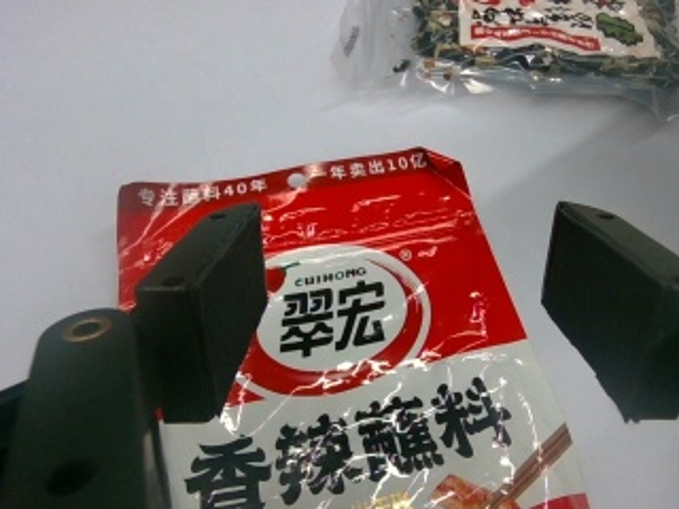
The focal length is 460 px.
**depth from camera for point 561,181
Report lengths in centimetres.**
22.9 centimetres

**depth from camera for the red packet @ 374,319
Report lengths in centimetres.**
18.7 centimetres

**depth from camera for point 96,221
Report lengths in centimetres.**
22.1 centimetres

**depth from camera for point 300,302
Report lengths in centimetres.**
19.0 centimetres

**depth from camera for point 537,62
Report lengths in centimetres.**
25.4 centimetres

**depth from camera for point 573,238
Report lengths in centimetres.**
9.7 centimetres

